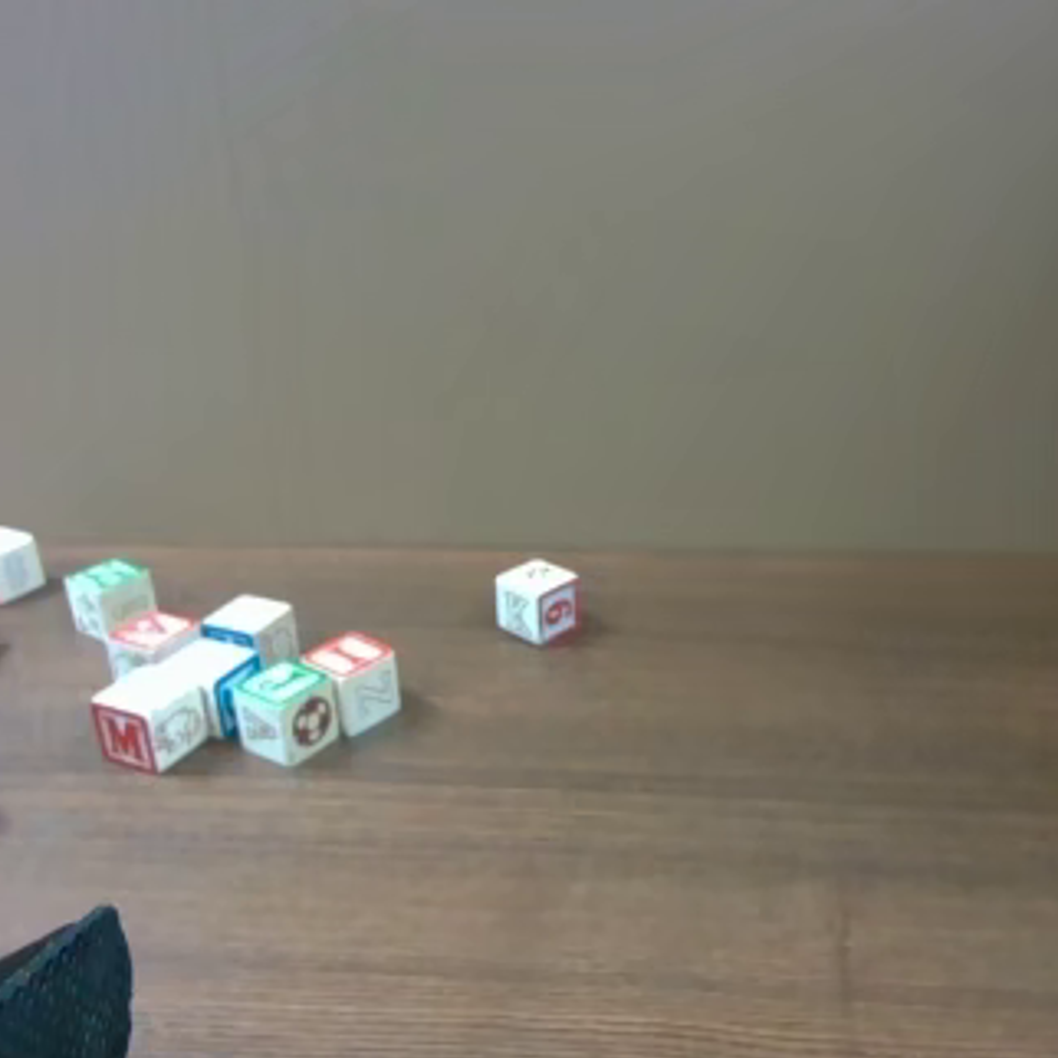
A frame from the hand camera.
Does the green-sided wooden cube at pixel column 284, row 694 surpass 0.08 meters in width?
Options: No | Yes

No

Please tell me the depth of the red drawing at pixel column 123, row 734 as seen from the camera.
Options: 0.923 meters | 1.993 meters | 0.428 meters | 4.301 meters

0.428 meters

What distance is the green-sided wooden cube at pixel column 284, row 694 from the camera at?
Options: 0.429 meters | 0.867 meters | 0.302 meters | 0.610 meters

0.429 meters

